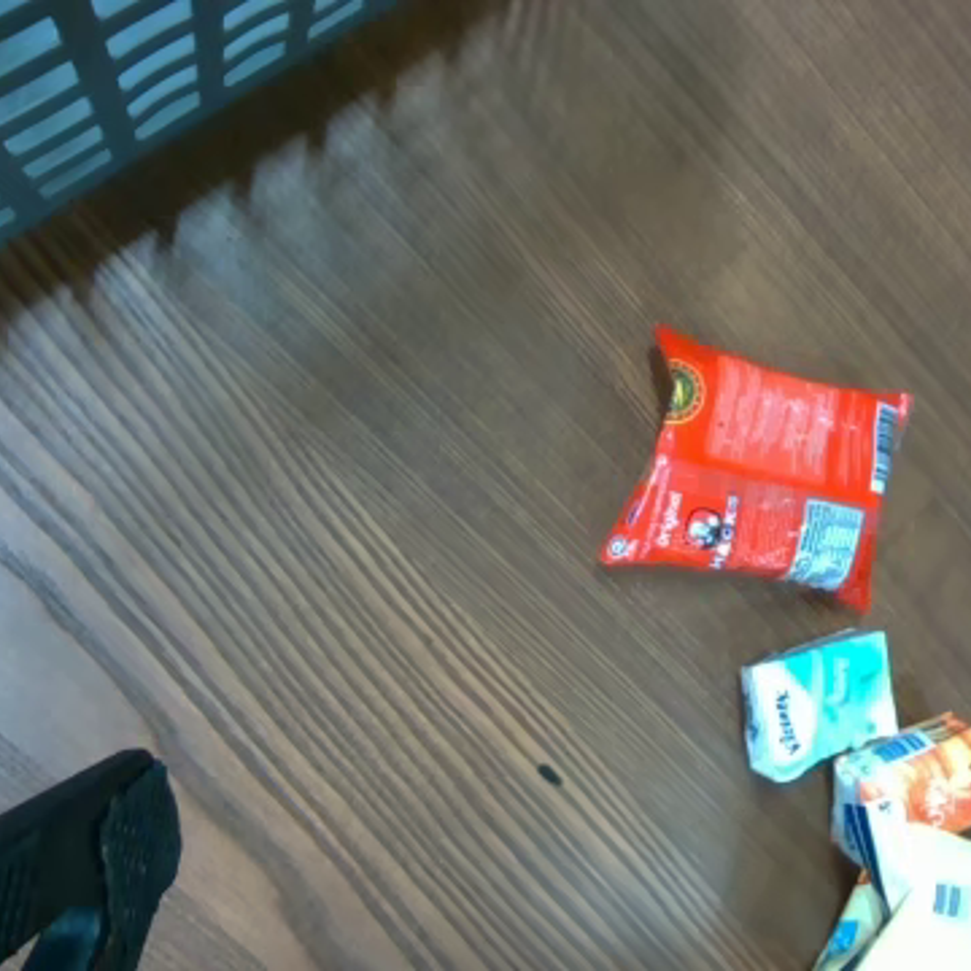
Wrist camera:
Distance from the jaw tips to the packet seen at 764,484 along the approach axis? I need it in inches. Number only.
10.9
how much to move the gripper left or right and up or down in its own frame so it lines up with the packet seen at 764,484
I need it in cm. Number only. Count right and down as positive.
[6.7, 9.7]
